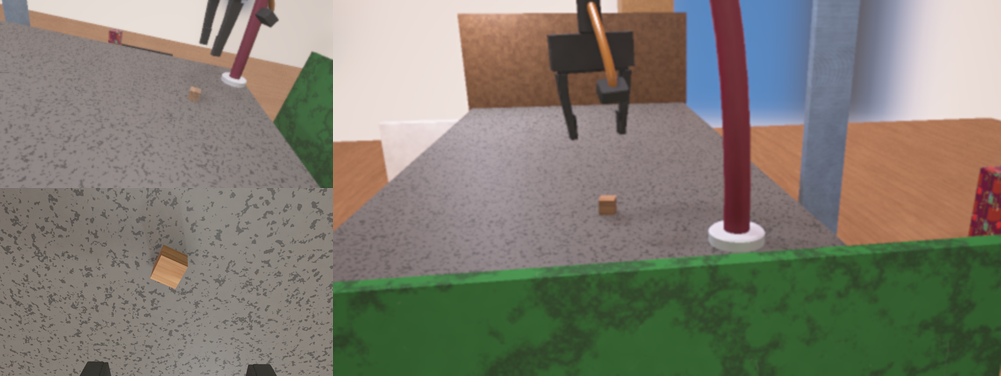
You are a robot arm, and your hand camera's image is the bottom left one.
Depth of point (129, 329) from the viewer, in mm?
Approximately 307 mm
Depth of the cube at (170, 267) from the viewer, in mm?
Approximately 222 mm
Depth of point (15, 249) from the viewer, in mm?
Approximately 256 mm
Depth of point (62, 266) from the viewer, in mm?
Approximately 264 mm
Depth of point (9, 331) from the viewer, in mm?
Approximately 324 mm
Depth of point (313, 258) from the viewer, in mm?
Approximately 238 mm
